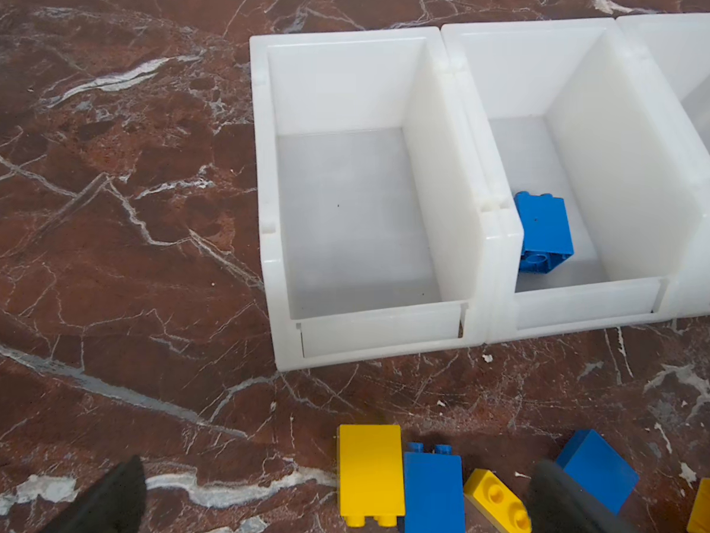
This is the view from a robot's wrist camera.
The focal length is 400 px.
**Question:** the yellow brick at (369, 448), width
Answer in cm.
**Answer:** It's about 3.2 cm across.

**Question:** Using depth, how far is the yellow brick at (369, 448) from the blue lego at (591, 460), in cm?
**Answer:** Somewhere around 12.7 cm.

